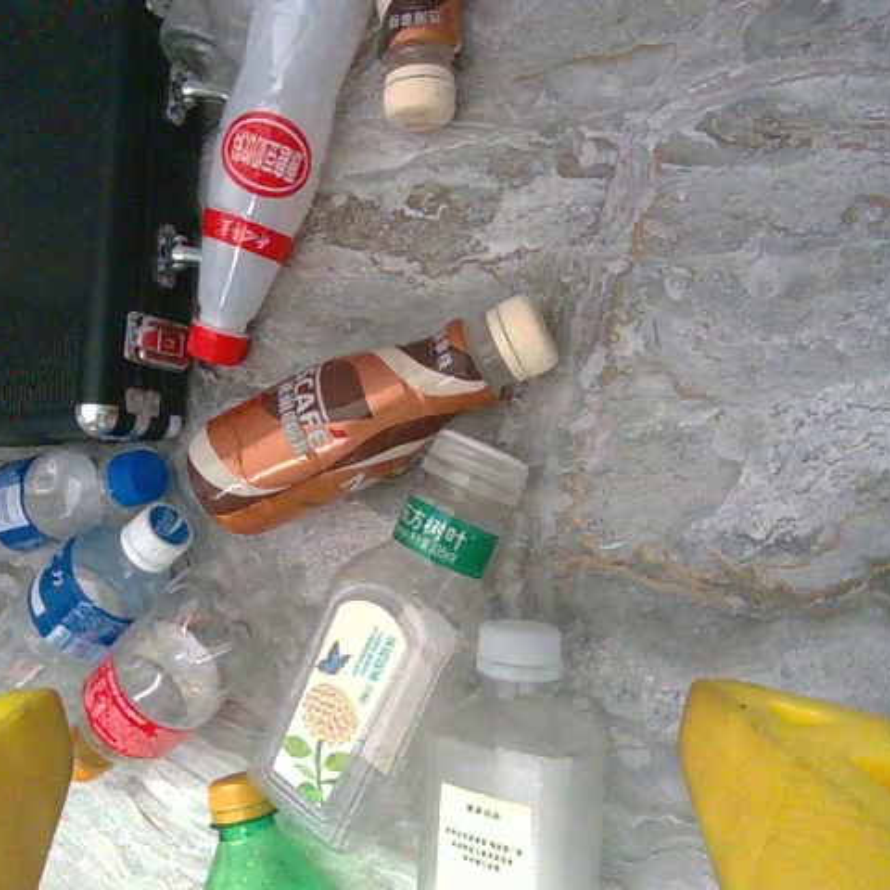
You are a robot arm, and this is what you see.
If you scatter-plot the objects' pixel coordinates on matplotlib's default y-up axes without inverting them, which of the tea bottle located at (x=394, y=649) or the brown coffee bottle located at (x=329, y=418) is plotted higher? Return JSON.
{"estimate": "the tea bottle"}
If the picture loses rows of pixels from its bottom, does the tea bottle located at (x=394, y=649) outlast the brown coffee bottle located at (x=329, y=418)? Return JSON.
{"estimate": "no"}
